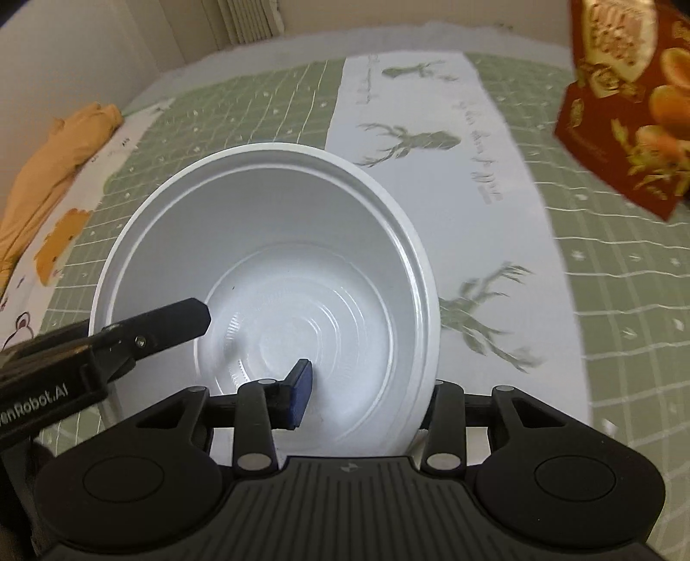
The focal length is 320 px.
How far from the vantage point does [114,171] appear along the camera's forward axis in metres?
0.596

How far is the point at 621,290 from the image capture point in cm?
27.3

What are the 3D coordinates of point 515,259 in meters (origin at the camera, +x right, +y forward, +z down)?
(0.179, 0.315, -0.035)

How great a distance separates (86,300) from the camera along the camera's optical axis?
15.55 inches

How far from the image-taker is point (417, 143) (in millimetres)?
438

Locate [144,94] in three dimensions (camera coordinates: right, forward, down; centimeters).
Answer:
(-85.1, 94.6, -81.8)

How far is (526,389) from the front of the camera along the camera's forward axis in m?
0.249

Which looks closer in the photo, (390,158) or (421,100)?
(390,158)

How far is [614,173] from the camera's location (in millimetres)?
335

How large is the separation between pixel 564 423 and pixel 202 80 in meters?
1.163

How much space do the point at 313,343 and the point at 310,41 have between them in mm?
1100

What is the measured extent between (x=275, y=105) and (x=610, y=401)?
0.733 metres

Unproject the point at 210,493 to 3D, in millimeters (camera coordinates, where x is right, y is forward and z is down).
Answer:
(-24, 43, 34)

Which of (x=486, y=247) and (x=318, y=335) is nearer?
(x=318, y=335)

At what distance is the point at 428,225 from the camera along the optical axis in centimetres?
35.7

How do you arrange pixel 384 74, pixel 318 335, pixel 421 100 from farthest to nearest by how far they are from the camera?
pixel 384 74, pixel 421 100, pixel 318 335

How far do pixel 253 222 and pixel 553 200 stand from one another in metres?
0.391

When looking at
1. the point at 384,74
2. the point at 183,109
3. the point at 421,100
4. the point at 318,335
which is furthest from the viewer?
the point at 183,109

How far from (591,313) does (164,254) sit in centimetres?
36.7

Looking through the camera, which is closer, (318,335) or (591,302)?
(318,335)

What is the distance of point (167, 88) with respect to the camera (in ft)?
2.867

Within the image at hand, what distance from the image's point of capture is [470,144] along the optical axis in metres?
0.423

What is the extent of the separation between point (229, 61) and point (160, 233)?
1.163 m
